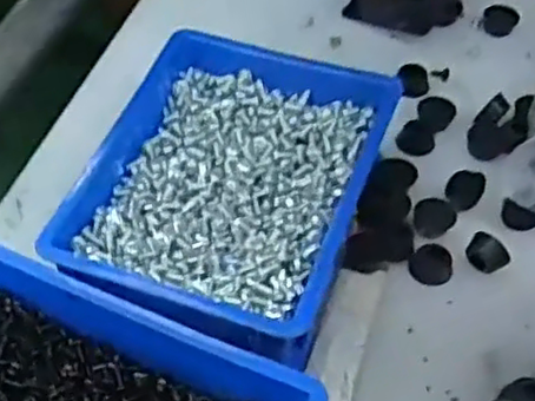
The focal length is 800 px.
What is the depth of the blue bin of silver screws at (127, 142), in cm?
46.3
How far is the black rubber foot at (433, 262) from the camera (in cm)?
45.9
